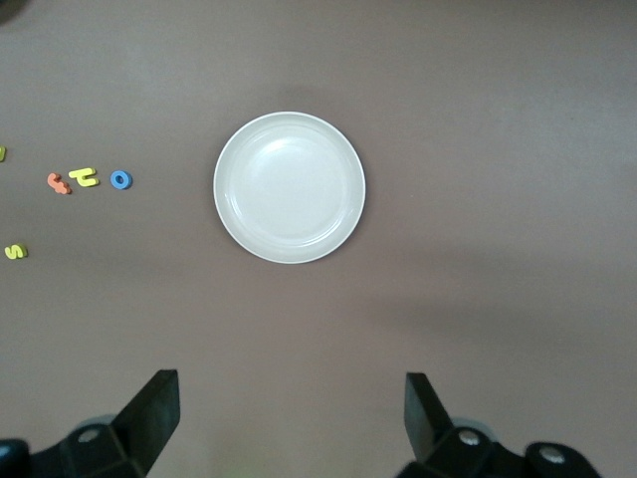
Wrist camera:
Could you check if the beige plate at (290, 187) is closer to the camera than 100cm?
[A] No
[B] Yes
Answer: B
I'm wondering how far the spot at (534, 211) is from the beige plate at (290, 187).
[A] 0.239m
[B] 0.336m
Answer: B
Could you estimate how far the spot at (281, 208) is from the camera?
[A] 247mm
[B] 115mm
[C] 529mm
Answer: C
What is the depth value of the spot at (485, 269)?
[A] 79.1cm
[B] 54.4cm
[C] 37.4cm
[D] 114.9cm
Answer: B
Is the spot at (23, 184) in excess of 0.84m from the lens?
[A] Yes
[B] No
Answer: B
